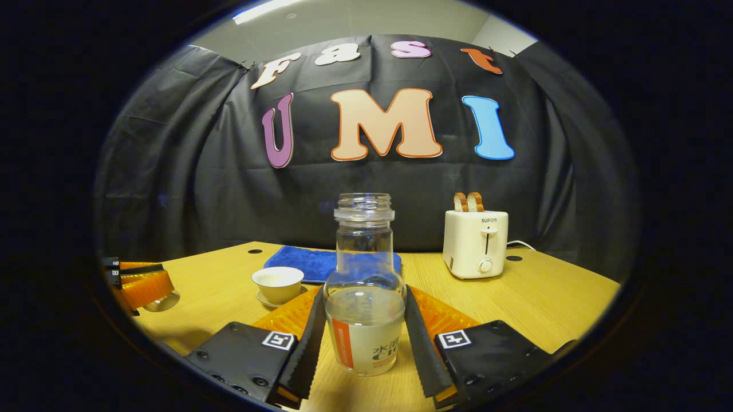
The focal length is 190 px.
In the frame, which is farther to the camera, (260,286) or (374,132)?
(374,132)

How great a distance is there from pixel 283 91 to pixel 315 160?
479 mm

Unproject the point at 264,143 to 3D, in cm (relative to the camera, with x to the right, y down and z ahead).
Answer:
(-44.3, -33.0, 64.9)

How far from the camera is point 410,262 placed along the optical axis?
0.518 m

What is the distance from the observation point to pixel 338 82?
57.6 centimetres

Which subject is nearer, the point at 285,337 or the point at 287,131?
the point at 285,337

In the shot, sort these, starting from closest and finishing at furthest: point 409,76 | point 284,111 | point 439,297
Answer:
1. point 439,297
2. point 409,76
3. point 284,111

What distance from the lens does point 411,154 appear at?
55.5cm

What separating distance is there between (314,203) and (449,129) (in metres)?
0.571

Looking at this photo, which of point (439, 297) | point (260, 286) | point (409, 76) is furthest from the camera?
point (409, 76)

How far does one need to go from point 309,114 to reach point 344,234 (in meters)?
0.711

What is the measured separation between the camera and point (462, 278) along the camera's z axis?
13.91 inches

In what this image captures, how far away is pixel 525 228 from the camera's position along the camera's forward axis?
19.31 inches

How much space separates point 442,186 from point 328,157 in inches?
16.03

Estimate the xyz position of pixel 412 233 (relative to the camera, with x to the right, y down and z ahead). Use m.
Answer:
(0.149, 0.085, 0.600)

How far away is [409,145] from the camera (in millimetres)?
552

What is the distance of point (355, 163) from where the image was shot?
1.958 ft

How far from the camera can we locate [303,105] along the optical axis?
2.009ft

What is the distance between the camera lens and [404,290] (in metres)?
0.119

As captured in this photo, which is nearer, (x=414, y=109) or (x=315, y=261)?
(x=315, y=261)

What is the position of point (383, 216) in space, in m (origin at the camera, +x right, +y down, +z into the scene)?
(0.009, 0.003, 0.111)

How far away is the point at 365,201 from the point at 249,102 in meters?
1.039

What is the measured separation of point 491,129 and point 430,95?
26.1 centimetres
